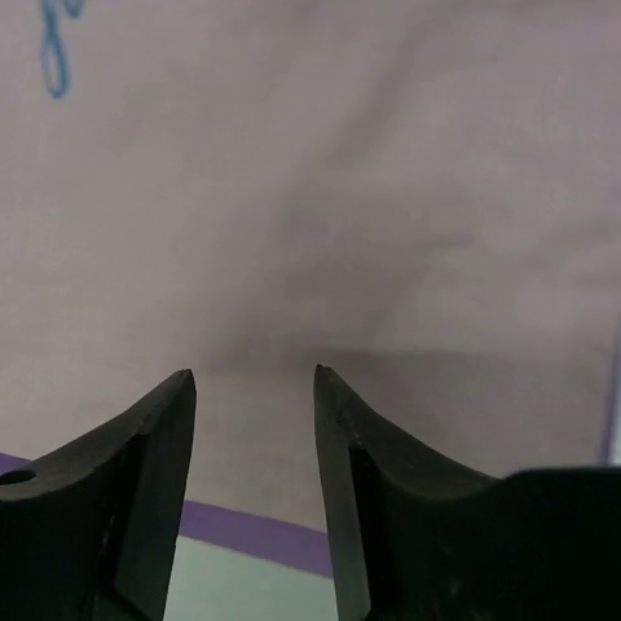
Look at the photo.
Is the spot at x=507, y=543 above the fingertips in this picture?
No.

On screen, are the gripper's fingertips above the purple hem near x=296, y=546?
Yes.

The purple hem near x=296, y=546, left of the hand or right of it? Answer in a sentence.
To line up with the purple hem near x=296, y=546, the gripper must shift right.

